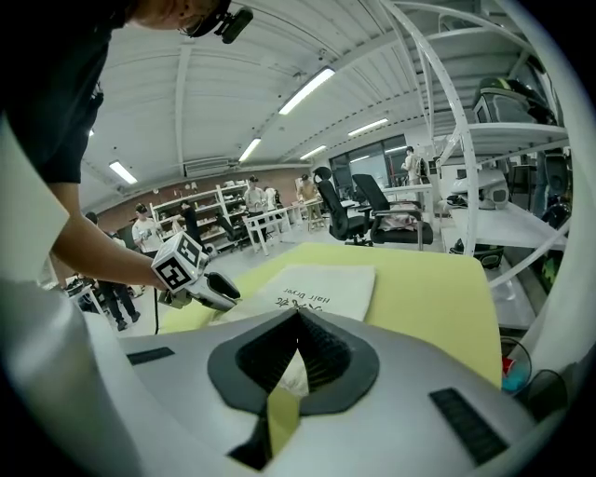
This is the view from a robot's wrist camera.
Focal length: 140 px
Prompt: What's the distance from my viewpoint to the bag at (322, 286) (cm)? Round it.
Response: Roughly 30 cm.

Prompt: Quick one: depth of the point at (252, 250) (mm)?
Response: Maybe 3361 mm.

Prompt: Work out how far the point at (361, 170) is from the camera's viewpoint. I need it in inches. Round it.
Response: Roughly 186 in.

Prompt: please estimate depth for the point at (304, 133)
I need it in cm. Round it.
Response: Around 370 cm.

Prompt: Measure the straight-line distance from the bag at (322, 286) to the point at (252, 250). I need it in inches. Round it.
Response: ~129 in

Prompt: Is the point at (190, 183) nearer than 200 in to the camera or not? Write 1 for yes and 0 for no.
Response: 1

